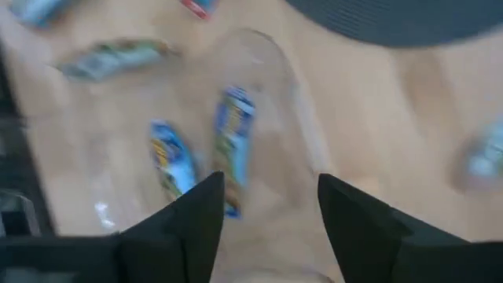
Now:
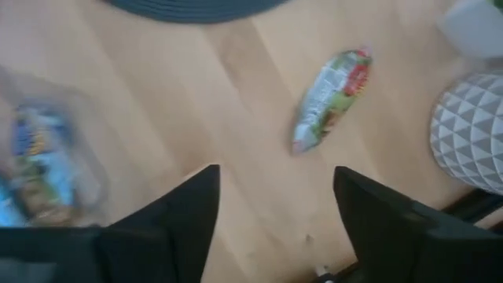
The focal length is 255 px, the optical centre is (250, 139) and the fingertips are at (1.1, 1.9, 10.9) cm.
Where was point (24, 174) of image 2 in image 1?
[216, 147]
